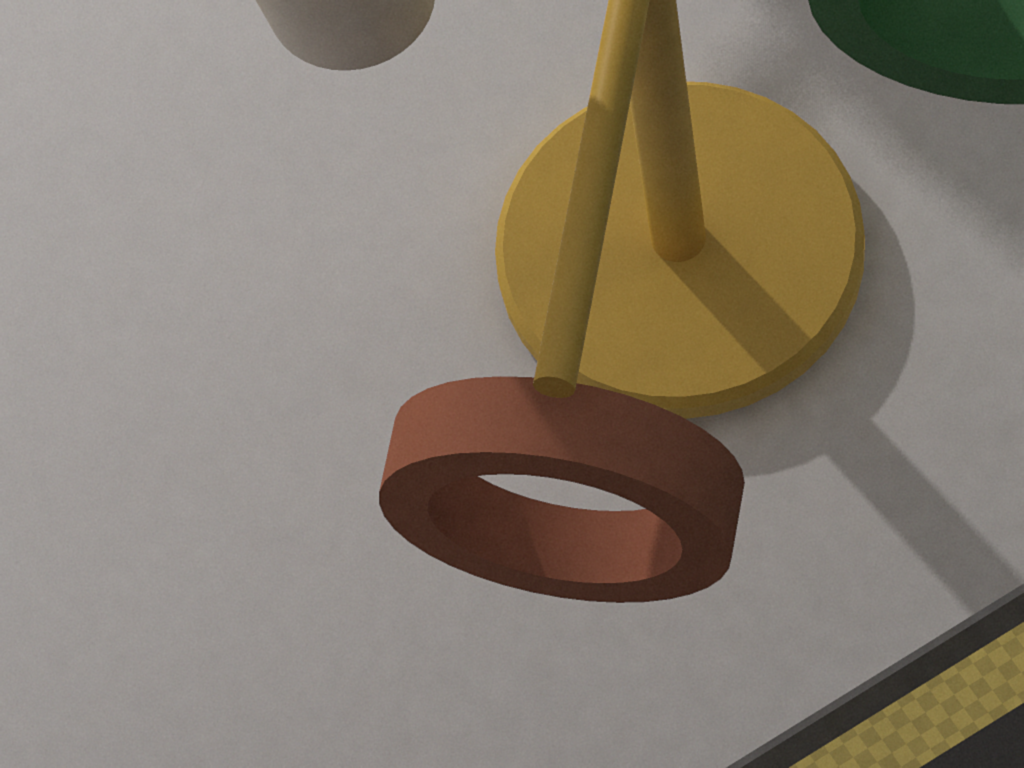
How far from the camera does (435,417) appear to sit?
112.8cm

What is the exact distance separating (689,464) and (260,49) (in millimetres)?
345

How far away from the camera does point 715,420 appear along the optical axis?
4.332 feet

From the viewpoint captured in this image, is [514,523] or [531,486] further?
[531,486]

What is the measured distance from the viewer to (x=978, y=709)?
1.995 m

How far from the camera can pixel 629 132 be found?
4.449 ft

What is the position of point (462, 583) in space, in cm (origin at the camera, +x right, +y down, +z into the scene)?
(-1.6, 6.6, 130.4)

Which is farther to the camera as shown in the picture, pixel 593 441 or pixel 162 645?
pixel 162 645

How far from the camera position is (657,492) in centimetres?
111.4

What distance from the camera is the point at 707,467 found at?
1127 mm

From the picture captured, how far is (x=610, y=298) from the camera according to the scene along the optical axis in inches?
52.31

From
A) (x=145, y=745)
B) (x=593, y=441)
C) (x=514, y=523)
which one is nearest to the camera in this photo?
(x=593, y=441)

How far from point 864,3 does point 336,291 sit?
318mm

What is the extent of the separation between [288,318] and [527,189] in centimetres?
9.4

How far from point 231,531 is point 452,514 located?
0.163m

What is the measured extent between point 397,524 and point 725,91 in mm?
259

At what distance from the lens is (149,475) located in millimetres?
1333

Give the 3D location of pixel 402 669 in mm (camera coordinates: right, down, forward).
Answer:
(-36, 94, 1293)

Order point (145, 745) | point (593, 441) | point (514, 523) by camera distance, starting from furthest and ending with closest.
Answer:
point (145, 745) > point (514, 523) > point (593, 441)

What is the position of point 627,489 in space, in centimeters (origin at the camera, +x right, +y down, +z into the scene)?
(3.3, 3.0, 111.6)

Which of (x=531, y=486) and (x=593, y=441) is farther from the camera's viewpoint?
(x=531, y=486)

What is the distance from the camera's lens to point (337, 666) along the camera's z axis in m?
1.296

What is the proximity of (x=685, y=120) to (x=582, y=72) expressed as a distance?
13.6cm
